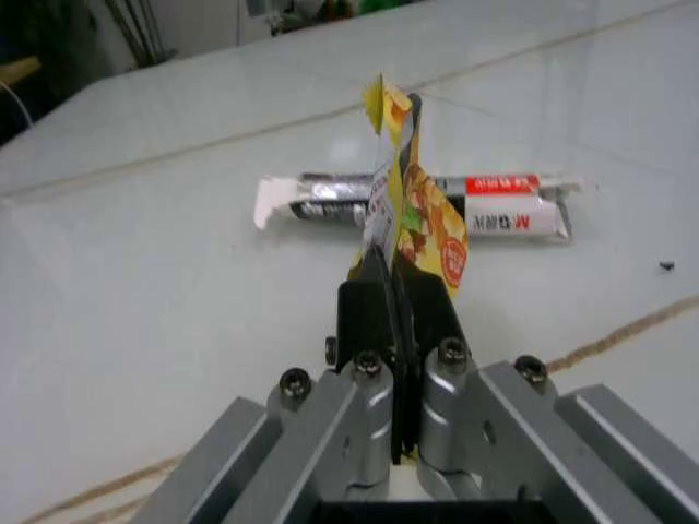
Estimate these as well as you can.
Q1. quick q: the long sachet at (437, 203) farther from cam than the surface at (635, 142)? Return a boolean.
A1. False

Q2. what depth is the surface at (57, 370) at
I need it in millimetres.
A2. About 235 mm

Q3. From the camera, how far is the surface at (172, 146), in millimetres?
A3. About 452 mm

Q4. how far is the surface at (172, 146) from the long sachet at (437, 203) in real life
I need it in millimetres.
A4. About 406 mm

